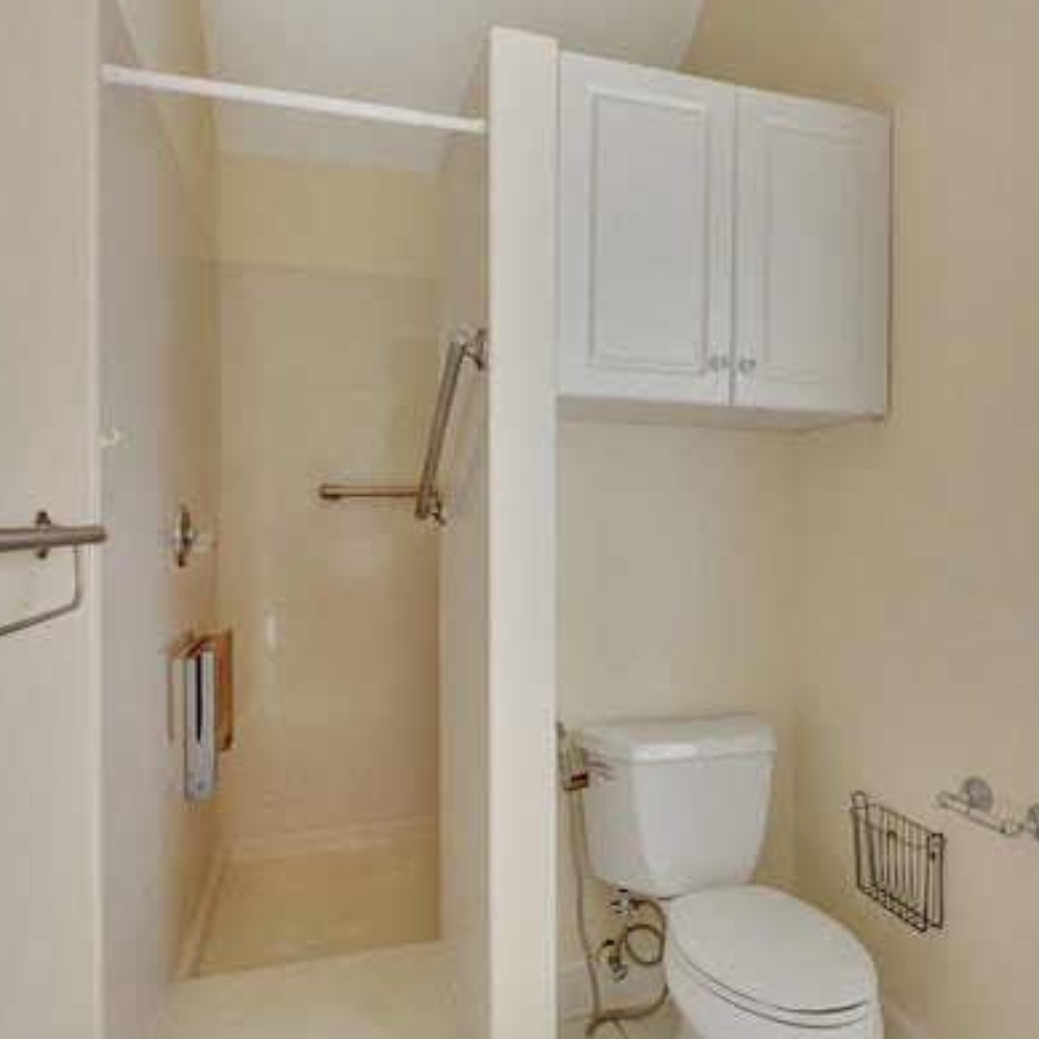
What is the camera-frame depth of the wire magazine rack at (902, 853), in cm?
166.2
